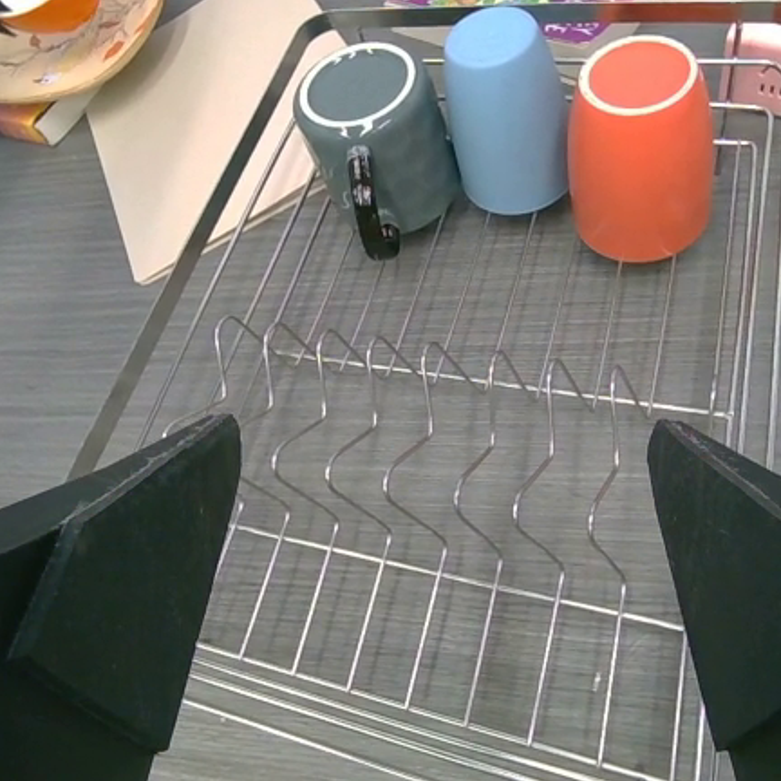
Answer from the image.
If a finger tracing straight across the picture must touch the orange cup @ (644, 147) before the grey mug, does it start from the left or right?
Right
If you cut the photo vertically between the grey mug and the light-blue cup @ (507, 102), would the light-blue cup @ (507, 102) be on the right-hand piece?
Yes
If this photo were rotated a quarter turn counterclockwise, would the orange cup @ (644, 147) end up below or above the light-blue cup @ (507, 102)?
Above
